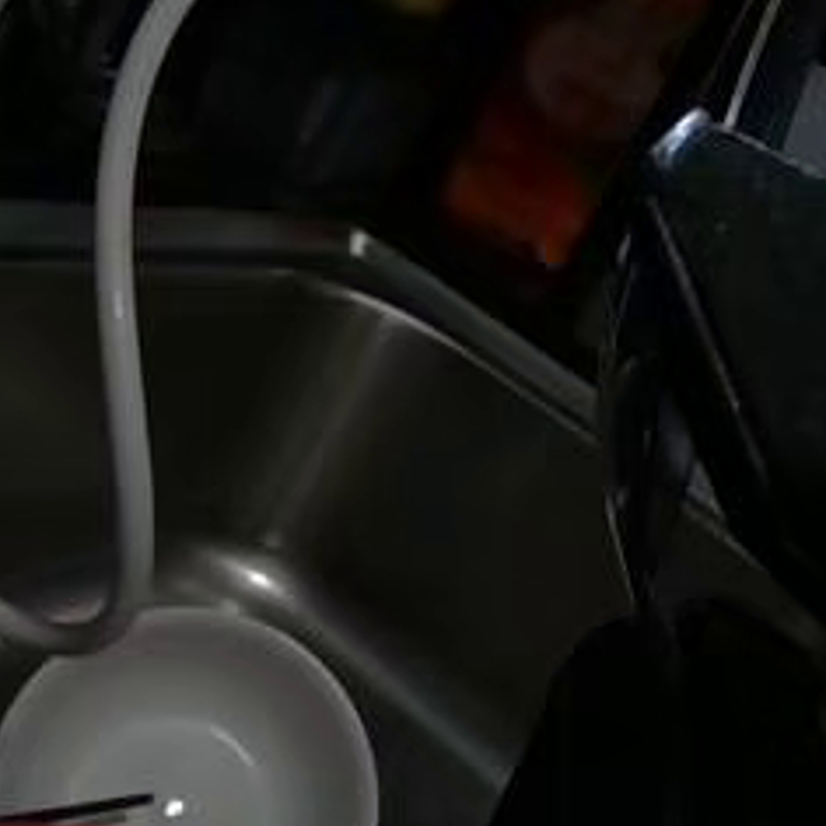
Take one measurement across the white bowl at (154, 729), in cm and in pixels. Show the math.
Real size: about 14.4 cm
Edges: (27, 686), (375, 805)
Size in the image = sqrt((375 - 27)^2 + (805 - 686)^2) = 368 px
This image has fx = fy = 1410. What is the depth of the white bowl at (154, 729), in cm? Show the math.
Distance from the camera = focal length * real size / size in the image = 1410 * 14.4 / 368 = 55.2 cm
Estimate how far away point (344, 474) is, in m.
0.698
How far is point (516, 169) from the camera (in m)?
0.776
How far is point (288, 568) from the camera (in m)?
0.703
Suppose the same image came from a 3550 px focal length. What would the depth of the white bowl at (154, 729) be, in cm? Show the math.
Distance from the camera = focal length * real size / size in the image = 3550 * 14.4 / 368 = 138.9 cm
